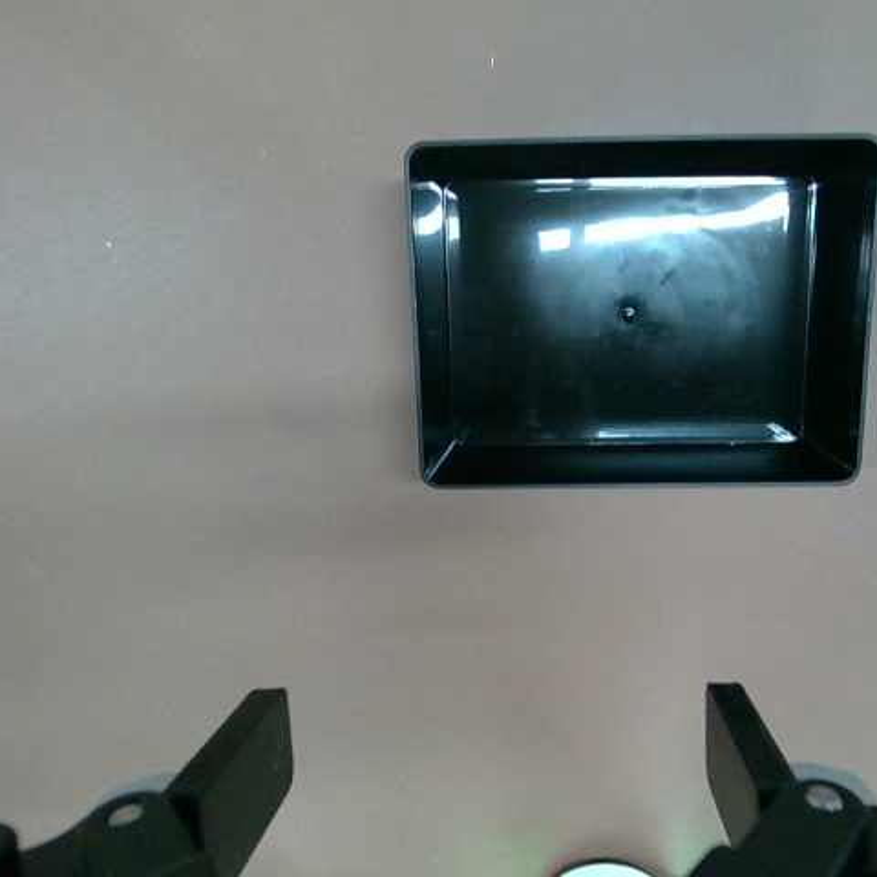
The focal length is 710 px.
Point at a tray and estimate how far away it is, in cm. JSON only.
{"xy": [644, 309], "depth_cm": 59.2}
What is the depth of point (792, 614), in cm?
64.3
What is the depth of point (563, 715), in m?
0.670
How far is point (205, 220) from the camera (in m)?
0.587
